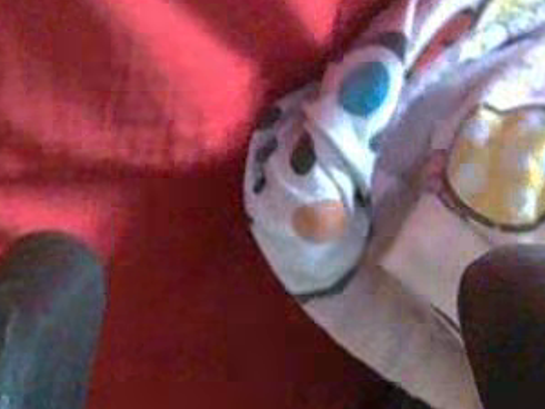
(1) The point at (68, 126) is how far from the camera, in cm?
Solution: 26.3 cm
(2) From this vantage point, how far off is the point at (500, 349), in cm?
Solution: 9.3 cm
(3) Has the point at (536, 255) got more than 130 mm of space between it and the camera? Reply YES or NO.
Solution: NO
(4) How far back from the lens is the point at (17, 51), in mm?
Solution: 226 mm
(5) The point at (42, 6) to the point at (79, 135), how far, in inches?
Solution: 2.5 in
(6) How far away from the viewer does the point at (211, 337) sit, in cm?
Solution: 41.3 cm
